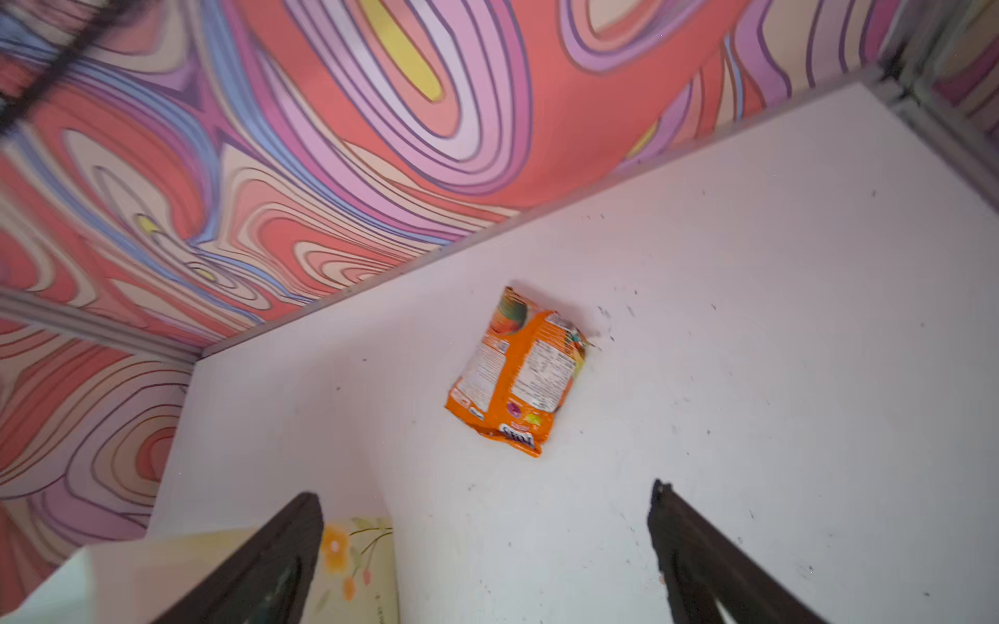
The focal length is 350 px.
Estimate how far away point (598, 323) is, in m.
0.385
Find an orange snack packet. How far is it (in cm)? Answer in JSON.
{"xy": [511, 386], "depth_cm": 36.4}
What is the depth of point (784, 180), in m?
0.357
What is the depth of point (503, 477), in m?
0.365
